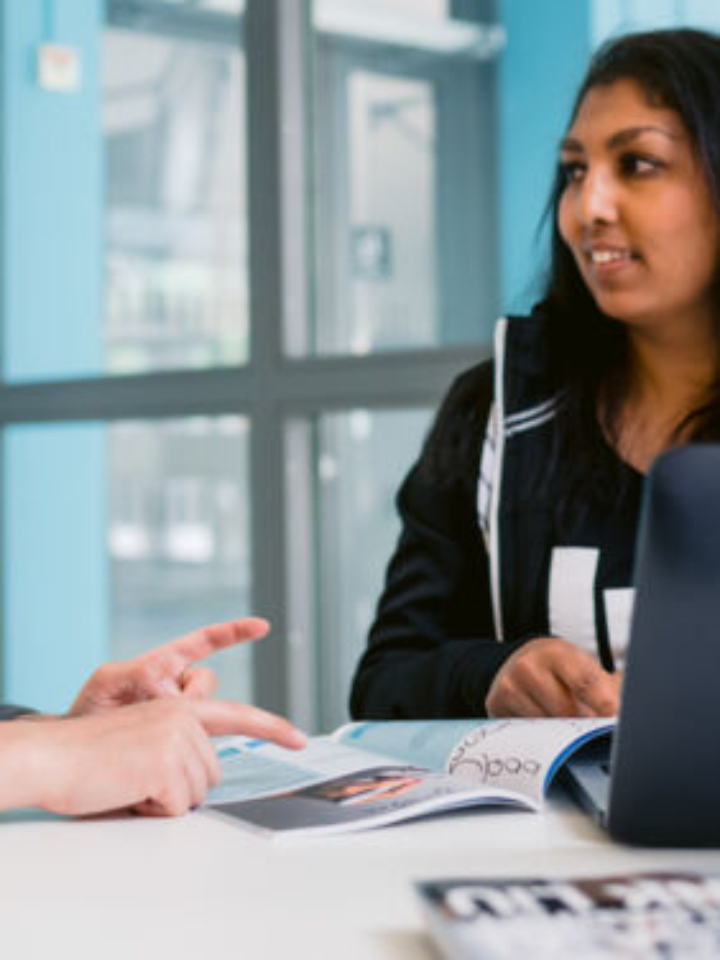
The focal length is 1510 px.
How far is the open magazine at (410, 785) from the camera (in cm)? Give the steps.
Opposite edges: (221, 772), (612, 733)
Physical span: about 27.1 cm
Span in pixels = sqrt((612 - 221)^2 + (772 - 733)^2) = 393 px
Distance from the camera = focal length * physical span / span in pixels = 1510 * 27.1 / 393 = 104.1 cm
